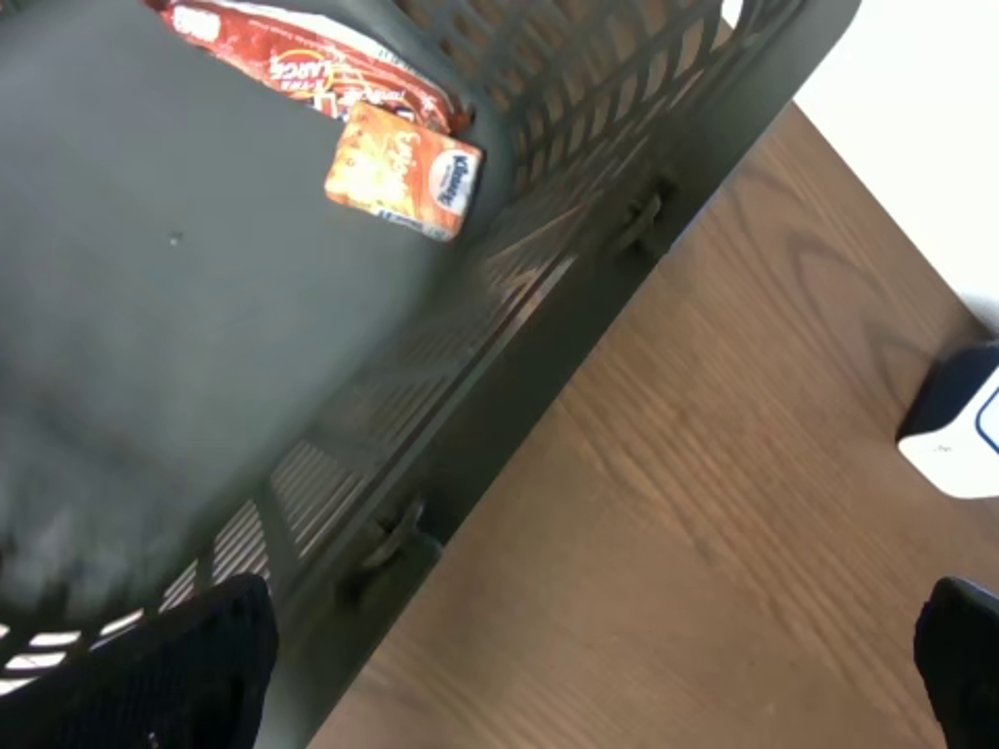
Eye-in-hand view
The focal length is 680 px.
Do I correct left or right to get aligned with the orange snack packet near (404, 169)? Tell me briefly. Looks like left.
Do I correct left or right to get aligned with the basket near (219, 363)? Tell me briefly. Looks like left.
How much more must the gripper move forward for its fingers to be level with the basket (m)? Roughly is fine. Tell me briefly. Estimated 0.25 m.
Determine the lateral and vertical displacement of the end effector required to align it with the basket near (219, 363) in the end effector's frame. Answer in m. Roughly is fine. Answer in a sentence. Move 0.19 m to the left and 0.08 m down.
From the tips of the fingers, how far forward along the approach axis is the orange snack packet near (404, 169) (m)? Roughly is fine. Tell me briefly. Roughly 0.31 m.
